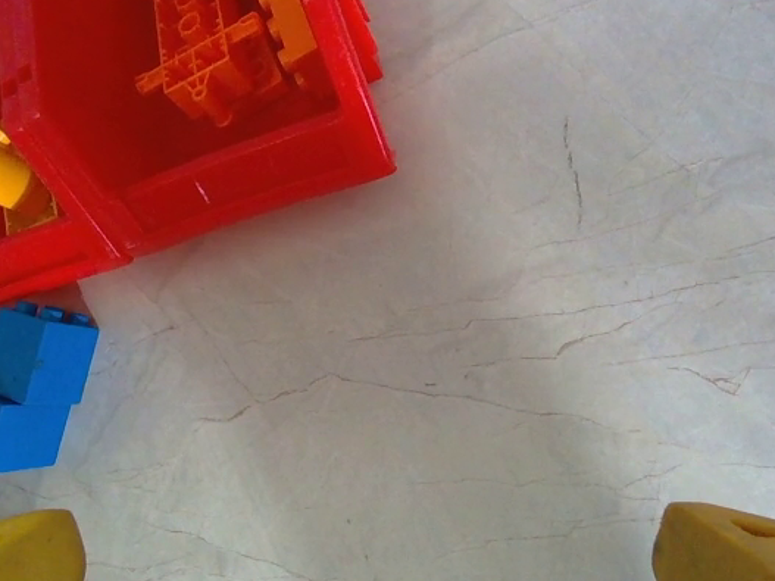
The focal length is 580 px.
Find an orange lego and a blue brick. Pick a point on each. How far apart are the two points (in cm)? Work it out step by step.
Orange lego: pixel (219, 72), depth ≈ 22.9 cm
Blue brick: pixel (38, 355), depth ≈ 25.5 cm
Difference in the image plane ≈ 14.3 cm
Depth difference = 25.5 - 22.9 = 2.6 cm
Distance = sqrt(difference in the image plane^2 + depth difference^2) = sqrt(14.3^2 + 2.6^2) = 14.5 cm
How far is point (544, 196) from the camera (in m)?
0.222
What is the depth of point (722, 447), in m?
0.192
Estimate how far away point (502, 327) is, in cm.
22.2
